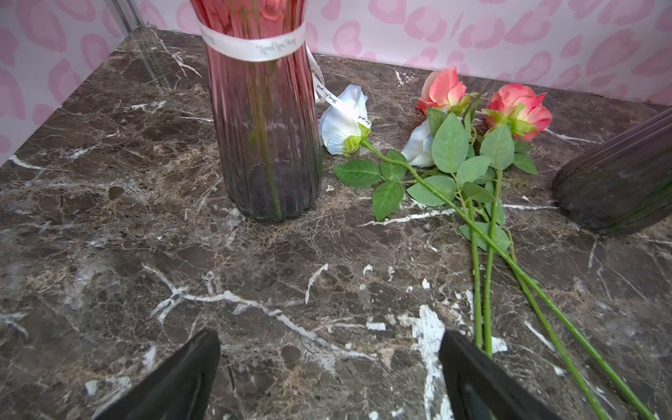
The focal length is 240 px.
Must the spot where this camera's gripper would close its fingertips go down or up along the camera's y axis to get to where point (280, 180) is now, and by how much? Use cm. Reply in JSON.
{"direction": "up", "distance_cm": 7.3}

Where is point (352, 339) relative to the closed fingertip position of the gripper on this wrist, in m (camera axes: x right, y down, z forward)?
(0.022, 0.059, 0.116)

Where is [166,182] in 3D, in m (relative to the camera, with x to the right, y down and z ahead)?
(-0.186, -0.029, 0.272)

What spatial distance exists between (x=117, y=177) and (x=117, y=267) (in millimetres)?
105

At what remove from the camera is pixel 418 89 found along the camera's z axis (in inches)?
16.23

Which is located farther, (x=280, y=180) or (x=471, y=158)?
(x=471, y=158)

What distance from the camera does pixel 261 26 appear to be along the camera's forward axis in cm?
11.6

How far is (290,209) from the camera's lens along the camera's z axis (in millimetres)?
229

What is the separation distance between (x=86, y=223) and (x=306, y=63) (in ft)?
0.871

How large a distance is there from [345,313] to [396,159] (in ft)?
0.622

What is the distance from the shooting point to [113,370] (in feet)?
0.602

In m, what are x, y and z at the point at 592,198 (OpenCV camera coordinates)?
(0.314, -0.012, 0.279)

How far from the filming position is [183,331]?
0.201m

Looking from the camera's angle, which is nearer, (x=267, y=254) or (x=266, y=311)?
(x=266, y=311)

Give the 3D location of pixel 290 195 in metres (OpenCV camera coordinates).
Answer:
(-0.035, -0.011, 0.215)

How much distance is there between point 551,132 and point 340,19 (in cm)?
40.1

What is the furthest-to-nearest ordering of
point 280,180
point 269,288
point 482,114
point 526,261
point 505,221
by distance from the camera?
point 482,114, point 505,221, point 526,261, point 269,288, point 280,180

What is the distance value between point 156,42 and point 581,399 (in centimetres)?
69.7

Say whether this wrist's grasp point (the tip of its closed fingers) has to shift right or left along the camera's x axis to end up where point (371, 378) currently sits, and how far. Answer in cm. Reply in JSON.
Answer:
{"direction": "right", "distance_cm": 3.6}

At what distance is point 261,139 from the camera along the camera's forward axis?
166mm

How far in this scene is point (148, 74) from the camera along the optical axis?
361 mm

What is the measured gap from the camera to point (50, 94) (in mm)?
340

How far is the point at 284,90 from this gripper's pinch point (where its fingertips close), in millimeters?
137

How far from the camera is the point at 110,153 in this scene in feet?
0.927

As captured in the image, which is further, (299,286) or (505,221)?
(505,221)

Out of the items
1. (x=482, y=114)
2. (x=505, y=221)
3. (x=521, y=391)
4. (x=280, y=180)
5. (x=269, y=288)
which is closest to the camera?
(x=521, y=391)

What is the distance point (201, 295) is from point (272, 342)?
7.7 centimetres
